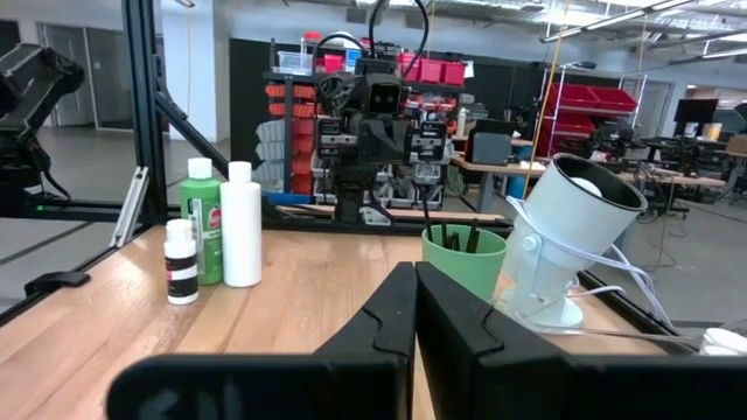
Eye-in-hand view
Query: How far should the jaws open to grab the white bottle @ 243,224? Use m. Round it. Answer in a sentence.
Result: The white bottle @ 243,224 measures 0.05 m across.
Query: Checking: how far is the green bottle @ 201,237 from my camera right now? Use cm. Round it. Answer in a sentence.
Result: The distance between the lens and the green bottle @ 201,237 is 47 cm.
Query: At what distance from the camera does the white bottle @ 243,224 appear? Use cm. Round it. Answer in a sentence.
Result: Looking through the camera, the white bottle @ 243,224 is about 48 cm away.
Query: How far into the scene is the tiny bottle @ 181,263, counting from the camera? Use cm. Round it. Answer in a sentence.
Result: Along the camera's viewing axis, the tiny bottle @ 181,263 is 43 cm out.
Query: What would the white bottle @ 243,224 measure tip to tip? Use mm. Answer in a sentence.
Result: Lengthwise, the white bottle @ 243,224 comes in at around 164 mm.
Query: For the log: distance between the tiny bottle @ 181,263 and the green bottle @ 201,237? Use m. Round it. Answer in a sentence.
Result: Going straight from the tiny bottle @ 181,263 to the green bottle @ 201,237 covers 0.05 m.
